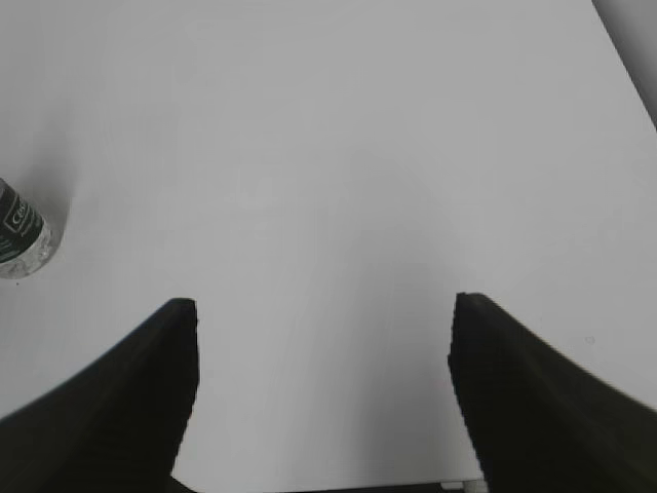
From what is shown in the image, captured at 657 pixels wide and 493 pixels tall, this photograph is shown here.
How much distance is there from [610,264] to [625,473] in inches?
15.00

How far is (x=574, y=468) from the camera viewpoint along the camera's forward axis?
6.7 centimetres

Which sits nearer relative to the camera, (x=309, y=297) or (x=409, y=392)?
(x=409, y=392)

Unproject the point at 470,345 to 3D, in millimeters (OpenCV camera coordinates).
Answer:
(30, 25, 107)

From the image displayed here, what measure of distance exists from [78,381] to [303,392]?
0.29 metres

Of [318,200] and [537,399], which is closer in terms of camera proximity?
[537,399]

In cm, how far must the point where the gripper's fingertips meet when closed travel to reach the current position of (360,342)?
25.7

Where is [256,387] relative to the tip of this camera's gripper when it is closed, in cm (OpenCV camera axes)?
(-5.2, 8.8, 23.7)

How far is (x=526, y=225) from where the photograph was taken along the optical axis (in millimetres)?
411

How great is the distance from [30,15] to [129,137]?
0.762ft

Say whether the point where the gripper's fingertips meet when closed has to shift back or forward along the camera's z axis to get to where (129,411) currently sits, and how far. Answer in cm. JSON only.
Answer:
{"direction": "back", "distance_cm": 3.8}

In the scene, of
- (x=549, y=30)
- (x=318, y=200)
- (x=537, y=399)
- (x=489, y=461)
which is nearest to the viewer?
(x=537, y=399)

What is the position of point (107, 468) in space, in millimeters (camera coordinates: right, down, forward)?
(-33, 35, 74)

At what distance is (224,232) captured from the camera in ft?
1.38

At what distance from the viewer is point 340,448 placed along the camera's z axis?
337 millimetres

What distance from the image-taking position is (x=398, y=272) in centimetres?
39.6

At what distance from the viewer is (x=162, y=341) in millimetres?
97

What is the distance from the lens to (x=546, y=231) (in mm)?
407

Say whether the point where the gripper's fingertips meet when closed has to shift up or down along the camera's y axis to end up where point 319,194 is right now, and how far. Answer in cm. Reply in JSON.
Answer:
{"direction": "up", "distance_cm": 5.4}

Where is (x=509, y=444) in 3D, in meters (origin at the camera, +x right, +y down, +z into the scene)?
(0.032, 0.038, 0.090)

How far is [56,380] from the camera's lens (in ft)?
1.21

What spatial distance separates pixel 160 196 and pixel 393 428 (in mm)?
270

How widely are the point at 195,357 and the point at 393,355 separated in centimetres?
26.6

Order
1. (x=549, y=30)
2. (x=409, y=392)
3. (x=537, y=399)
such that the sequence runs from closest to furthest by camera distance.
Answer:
(x=537, y=399), (x=409, y=392), (x=549, y=30)

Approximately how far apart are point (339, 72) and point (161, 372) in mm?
448

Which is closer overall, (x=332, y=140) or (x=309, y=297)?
(x=309, y=297)

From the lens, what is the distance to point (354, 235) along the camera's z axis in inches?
16.28
